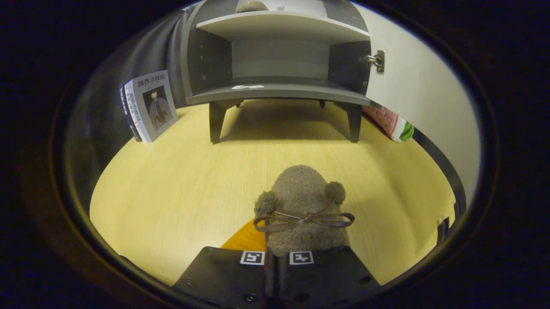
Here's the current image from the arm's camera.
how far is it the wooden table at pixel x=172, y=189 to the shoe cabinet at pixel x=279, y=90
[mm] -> 268 millimeters
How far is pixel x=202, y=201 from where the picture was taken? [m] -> 0.182 meters
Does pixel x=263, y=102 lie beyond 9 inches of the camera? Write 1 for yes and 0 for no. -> 1
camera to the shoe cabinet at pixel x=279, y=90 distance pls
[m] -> 0.201 meters
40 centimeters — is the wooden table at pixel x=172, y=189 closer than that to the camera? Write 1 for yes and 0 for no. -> 1
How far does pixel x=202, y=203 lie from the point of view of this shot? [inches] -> 7.1 inches
